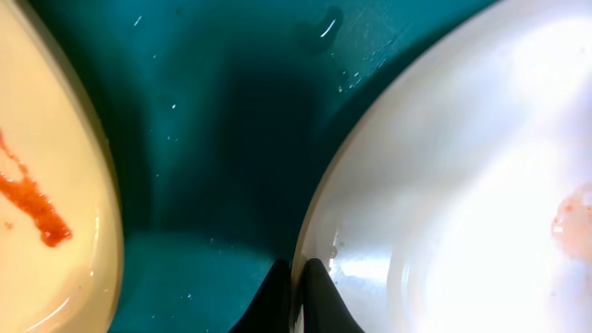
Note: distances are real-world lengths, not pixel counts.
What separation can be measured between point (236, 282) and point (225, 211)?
28 mm

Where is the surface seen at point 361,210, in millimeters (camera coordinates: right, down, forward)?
(20, 14, 95)

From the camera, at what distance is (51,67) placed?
82 mm

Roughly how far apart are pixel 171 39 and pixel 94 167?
0.145 ft

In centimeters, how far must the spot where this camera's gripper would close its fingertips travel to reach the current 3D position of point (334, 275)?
1.5

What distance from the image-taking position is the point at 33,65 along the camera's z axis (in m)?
0.081

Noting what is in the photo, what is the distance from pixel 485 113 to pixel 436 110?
1.6 centimetres

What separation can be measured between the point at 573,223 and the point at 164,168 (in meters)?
0.137

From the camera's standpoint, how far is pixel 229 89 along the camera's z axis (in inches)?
3.43

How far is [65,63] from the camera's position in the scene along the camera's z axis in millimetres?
83

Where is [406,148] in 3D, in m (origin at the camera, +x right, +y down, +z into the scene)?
(0.033, -0.006, 0.090)

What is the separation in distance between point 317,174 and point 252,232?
30 mm

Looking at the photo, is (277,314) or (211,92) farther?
(211,92)

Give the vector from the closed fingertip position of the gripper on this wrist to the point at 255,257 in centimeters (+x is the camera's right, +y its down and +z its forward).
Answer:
(-1.3, -0.2, 0.9)

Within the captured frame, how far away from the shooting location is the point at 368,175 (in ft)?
0.304

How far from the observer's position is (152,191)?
9.6 cm

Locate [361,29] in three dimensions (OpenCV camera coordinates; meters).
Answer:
(0.018, -0.039, 0.083)

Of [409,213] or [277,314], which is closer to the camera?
[277,314]

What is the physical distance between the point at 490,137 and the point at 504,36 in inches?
1.13

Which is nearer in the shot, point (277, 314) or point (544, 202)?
point (277, 314)

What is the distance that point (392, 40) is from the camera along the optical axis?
0.084 metres

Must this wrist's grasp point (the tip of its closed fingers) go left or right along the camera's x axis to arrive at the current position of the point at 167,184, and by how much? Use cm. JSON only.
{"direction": "left", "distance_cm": 4.0}

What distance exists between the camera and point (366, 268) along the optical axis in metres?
0.102

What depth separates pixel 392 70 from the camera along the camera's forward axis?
86mm
